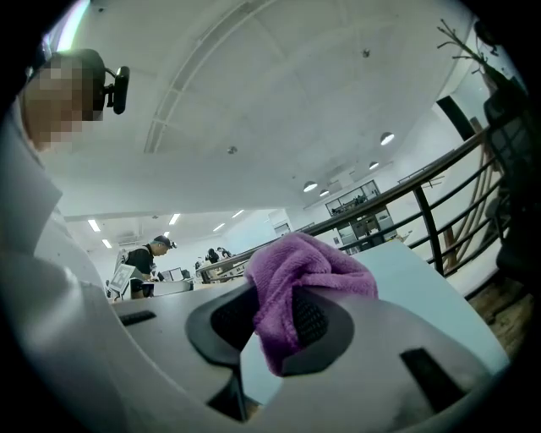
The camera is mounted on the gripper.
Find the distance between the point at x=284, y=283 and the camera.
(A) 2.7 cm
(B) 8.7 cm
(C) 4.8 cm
(B)

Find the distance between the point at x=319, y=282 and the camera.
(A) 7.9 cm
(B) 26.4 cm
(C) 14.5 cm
(A)

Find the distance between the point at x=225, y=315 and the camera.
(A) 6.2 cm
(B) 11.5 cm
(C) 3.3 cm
(A)

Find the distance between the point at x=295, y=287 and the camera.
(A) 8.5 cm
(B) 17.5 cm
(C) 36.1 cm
(A)

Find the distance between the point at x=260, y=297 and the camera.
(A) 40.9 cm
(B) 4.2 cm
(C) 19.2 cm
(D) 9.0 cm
(D)

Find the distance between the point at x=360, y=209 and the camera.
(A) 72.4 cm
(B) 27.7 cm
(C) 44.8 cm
(A)

